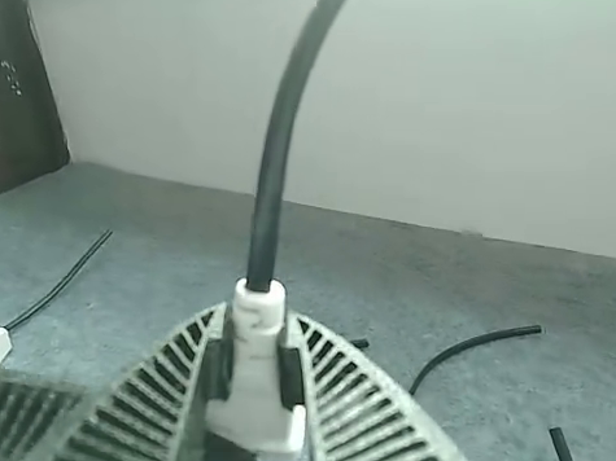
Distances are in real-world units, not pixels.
Query: How far would I have to move to get from point (473, 365) to point (523, 21) in a straight line? Roughly is fine. Say it as you would aloud.
Result: Twenty-three centimetres
Query: depth of point (410, 170)
Roughly is fine. Say it as you would aloud.
Result: Fifty centimetres
Query: farther from camera: point (473, 365) than point (78, 188)? Reply YES or NO.
Result: NO
Query: distance from point (78, 188) to point (585, 446)? Roughly is fine. Say it as you would aloud.
Result: Fifty-seven centimetres
